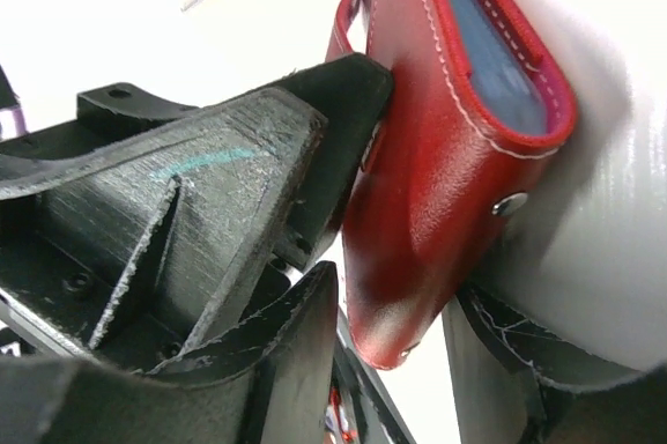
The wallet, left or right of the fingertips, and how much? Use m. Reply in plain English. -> Roughly 0.015 meters right.
